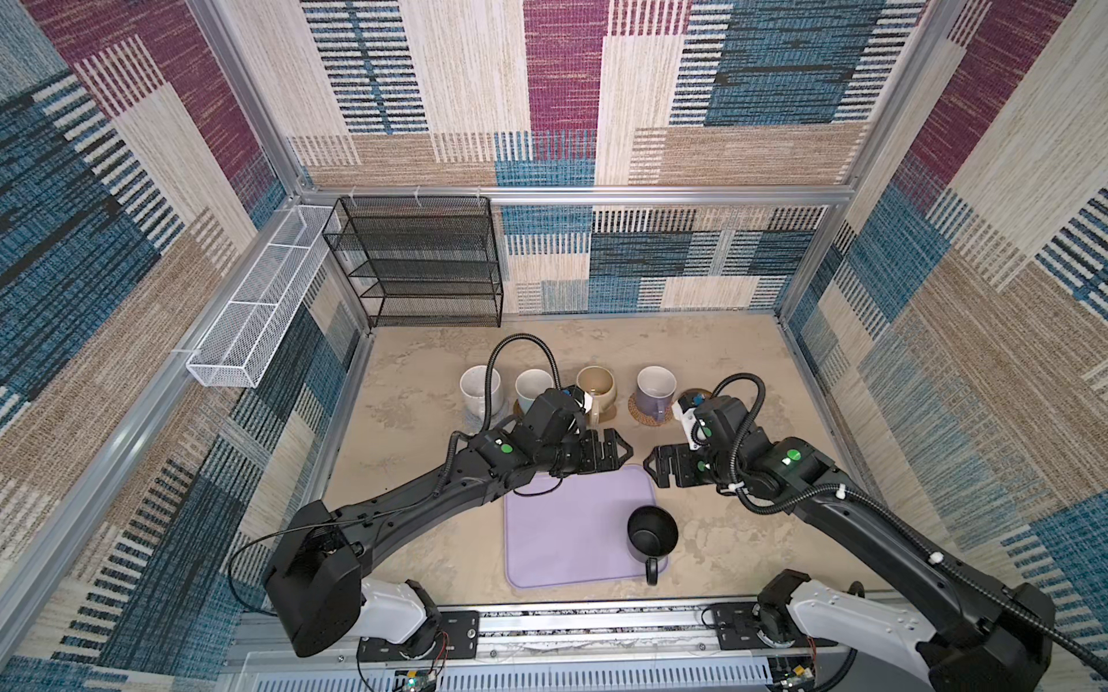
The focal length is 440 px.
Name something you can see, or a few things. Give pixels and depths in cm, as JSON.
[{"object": "black mug", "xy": [652, 531], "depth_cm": 83.8}, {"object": "white wire mesh basket", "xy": [274, 282], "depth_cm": 81.4}, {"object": "aluminium front rail", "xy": [659, 645], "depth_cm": 74.0}, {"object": "black wire shelf rack", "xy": [408, 261], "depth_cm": 111.5}]
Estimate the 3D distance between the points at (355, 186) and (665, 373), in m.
0.793
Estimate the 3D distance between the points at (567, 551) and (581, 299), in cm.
66.4
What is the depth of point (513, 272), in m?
1.154
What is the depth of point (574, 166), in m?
0.933
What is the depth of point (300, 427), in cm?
95.3
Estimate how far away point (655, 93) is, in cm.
81.8
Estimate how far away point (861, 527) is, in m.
0.469
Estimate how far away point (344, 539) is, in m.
0.430
